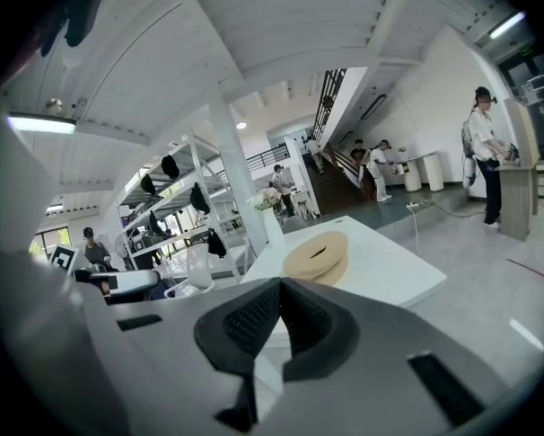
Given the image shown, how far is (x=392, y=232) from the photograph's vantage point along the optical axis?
144.8 centimetres

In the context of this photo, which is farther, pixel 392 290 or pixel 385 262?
pixel 385 262

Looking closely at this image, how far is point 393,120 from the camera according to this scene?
195.9cm

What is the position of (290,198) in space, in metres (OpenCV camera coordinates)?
(0.494, -0.532, 3.576)

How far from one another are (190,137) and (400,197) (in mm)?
3769

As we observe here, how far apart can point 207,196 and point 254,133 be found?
631.8cm

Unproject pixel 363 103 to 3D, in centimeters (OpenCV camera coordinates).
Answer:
(225.1, -286.6, 230.4)

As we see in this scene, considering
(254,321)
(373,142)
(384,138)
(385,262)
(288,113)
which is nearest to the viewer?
(254,321)

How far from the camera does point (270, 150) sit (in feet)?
20.410

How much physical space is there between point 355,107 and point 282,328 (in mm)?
4326

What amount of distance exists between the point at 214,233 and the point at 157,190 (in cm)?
163.3

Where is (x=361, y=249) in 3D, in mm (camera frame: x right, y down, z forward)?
(323, 118, 429)

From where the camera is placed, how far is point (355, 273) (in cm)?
32.9

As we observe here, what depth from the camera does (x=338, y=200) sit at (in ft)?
11.688

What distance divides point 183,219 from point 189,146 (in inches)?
230.92

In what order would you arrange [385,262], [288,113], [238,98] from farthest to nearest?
1. [288,113]
2. [238,98]
3. [385,262]

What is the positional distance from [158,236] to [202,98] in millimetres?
2049

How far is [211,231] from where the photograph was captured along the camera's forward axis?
1.135 m

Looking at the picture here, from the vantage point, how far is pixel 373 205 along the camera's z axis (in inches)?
98.66

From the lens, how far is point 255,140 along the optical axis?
6.140m

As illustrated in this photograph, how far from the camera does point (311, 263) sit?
343mm

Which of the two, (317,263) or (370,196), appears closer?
(317,263)

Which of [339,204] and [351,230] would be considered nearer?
[351,230]
